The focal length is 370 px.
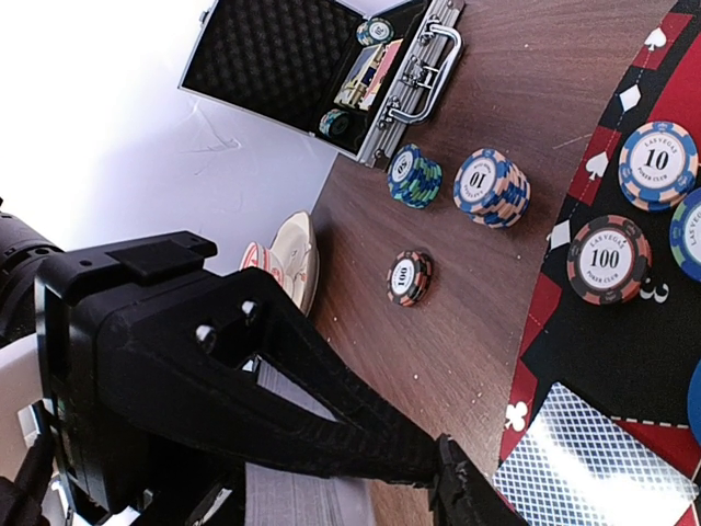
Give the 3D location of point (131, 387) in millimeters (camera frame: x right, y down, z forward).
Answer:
(-43, 25, 60)

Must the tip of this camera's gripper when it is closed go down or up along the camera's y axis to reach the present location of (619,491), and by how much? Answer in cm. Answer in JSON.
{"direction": "down", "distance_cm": 3.9}

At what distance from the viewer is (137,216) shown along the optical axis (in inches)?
20.00

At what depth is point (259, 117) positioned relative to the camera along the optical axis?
20.10 inches

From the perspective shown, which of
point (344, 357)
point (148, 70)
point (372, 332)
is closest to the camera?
point (372, 332)

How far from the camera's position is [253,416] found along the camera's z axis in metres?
0.07

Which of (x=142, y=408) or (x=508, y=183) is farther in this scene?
(x=508, y=183)

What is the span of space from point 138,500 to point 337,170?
439 millimetres

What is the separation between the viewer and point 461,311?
8.80 inches

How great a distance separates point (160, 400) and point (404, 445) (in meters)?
0.06

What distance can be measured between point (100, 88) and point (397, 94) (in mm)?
419

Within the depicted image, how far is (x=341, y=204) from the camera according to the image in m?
0.44

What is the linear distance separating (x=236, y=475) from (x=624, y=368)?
160 millimetres

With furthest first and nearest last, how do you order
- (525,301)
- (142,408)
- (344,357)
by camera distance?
(344,357) > (525,301) > (142,408)

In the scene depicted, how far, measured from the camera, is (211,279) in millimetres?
97

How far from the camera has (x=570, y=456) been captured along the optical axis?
12.9cm

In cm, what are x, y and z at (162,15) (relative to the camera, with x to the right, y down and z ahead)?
(-26.7, -33.7, 39.0)

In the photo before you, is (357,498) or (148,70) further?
(148,70)

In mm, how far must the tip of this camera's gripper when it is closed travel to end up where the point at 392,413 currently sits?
16

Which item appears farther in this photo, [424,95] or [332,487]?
[424,95]

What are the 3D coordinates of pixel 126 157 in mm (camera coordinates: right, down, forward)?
(-339, -152, 465)

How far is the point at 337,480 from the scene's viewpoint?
0.07m

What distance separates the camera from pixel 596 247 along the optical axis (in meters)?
0.14

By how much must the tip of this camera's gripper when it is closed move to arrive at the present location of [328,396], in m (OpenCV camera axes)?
(-0.009, -0.017, 0.006)

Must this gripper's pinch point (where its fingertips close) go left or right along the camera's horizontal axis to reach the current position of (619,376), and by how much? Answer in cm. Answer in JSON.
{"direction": "right", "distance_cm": 10.8}

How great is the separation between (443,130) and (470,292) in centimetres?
14.5

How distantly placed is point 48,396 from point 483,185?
0.21m
